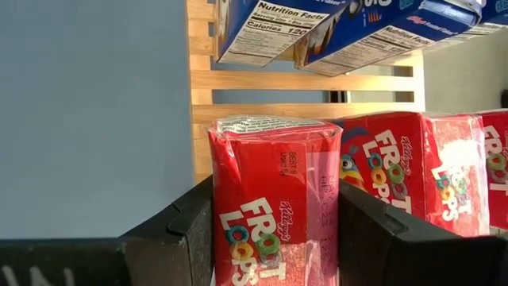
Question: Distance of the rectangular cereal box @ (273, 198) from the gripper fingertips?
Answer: 1.1 inches

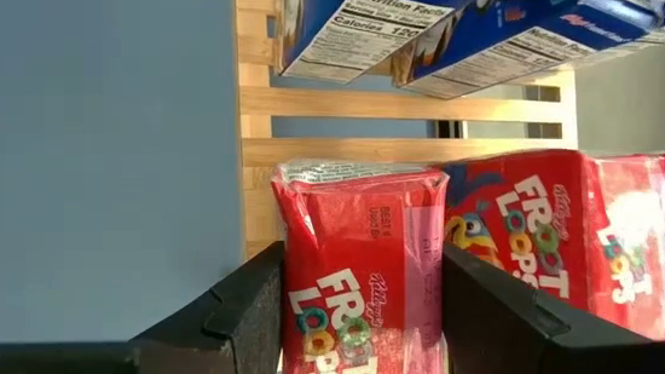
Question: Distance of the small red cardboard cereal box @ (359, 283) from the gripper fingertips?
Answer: 0.9 inches

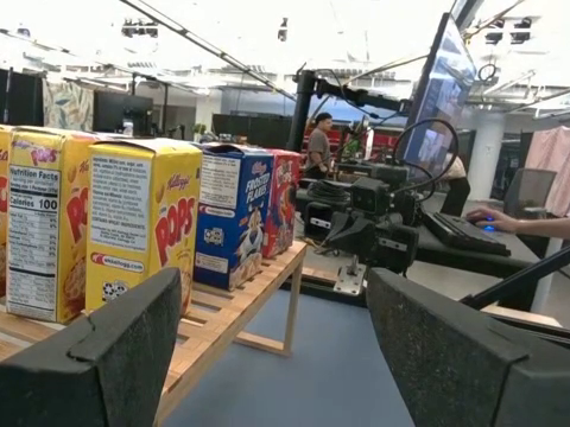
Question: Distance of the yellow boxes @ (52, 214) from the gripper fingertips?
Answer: 6.7 inches

